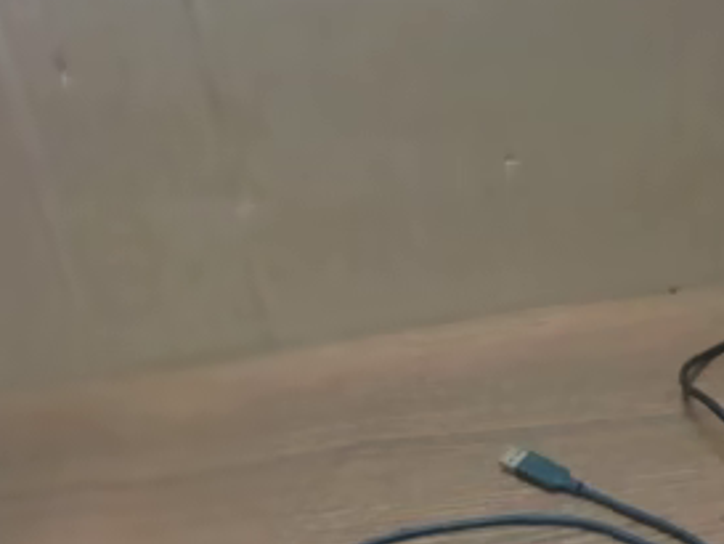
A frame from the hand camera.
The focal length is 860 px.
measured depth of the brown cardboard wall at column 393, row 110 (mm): 593
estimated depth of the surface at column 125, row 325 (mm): 673
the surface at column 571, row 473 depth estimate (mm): 425
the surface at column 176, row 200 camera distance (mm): 635
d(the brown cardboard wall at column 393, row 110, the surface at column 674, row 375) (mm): 255
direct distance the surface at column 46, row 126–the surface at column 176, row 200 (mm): 101
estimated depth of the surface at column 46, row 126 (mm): 629
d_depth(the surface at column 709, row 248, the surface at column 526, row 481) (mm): 163
